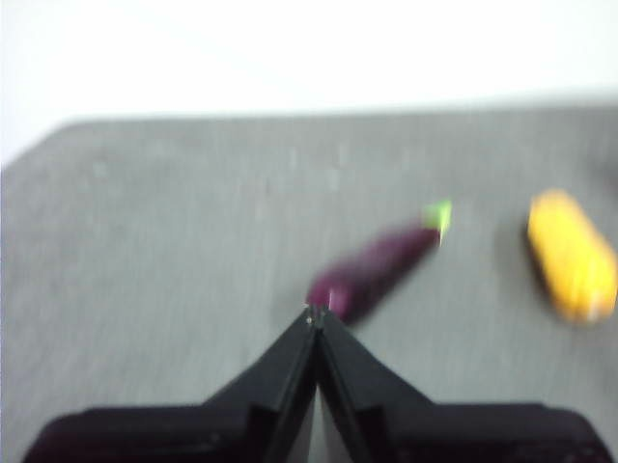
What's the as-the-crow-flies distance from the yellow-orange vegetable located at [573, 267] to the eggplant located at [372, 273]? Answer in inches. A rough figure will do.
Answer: ~6 inches
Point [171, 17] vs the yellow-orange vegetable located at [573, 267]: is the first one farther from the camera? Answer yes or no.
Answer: Yes
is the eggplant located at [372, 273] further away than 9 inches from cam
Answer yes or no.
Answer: Yes
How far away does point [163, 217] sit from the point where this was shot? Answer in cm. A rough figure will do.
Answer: ~46 centimeters
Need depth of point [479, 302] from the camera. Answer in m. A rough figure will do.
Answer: ~0.34 meters
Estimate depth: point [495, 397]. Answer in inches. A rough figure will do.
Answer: ~11 inches
